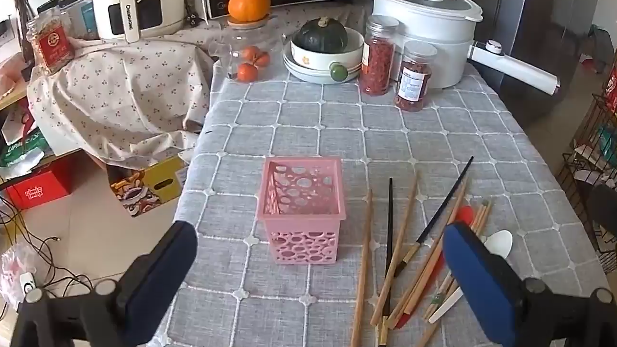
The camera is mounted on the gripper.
Set the gripper width for the green squash @ column 322, row 35: how wide is it? Use a full sentence.
The breadth of the green squash @ column 322, row 35 is about 3.8 inches.
hey which is further back, the pink basket or the green squash @ column 322, row 35
Use a full sentence.
Comparing how far the pink basket and the green squash @ column 322, row 35 are from the camera, the farther is the green squash.
How far is the green squash @ column 322, row 35 away from the long wooden chopstick @ column 369, row 197? Use a full sentence.
The 3D distance between the green squash @ column 322, row 35 and the long wooden chopstick @ column 369, row 197 comes to 12.9 inches.
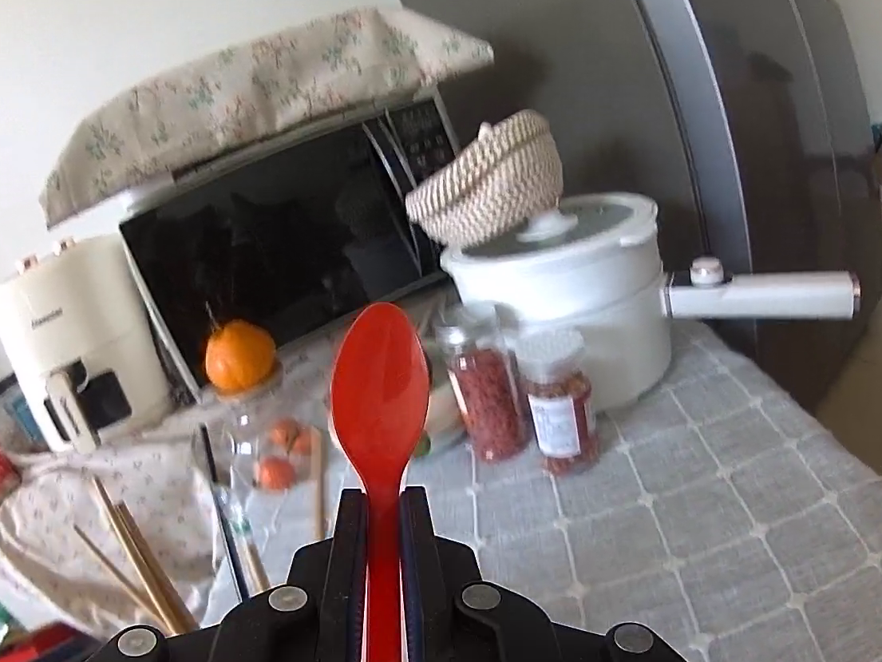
Set the gripper width for the pumpkin @ column 238, row 350: how wide is it? Use a full sentence.
The breadth of the pumpkin @ column 238, row 350 is about 3.2 inches.
hey which is further back, the red spoon or the white appliance @ column 73, row 329
Use a full sentence.
Comparing how far the red spoon and the white appliance @ column 73, row 329 are from the camera, the farther is the white appliance.
How far is the red spoon @ column 380, row 386 away from the pumpkin @ column 238, row 350? Use a full sentence.
The 3D distance between the red spoon @ column 380, row 386 and the pumpkin @ column 238, row 350 comes to 15.6 inches.
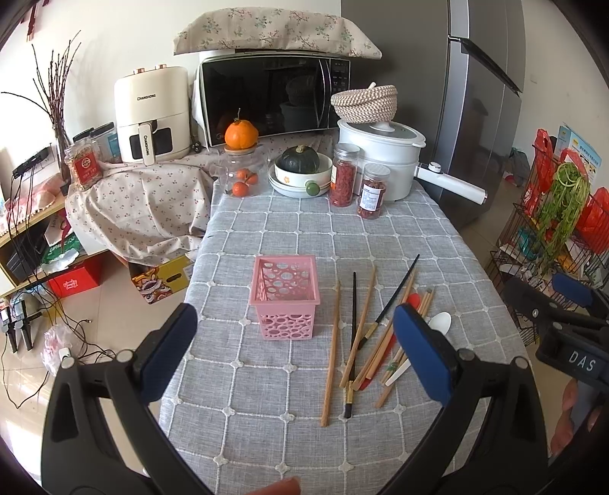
hey which is further back, the pink basket or the green squash
Use a full sentence.
Comparing how far the pink basket and the green squash are from the camera, the farther is the green squash.
How far is the white spoon @ column 440, row 322 away from the long wooden chopstick @ column 337, row 308? Use a full sentence.
The 3D distance between the white spoon @ column 440, row 322 and the long wooden chopstick @ column 337, row 308 comes to 6.8 inches.
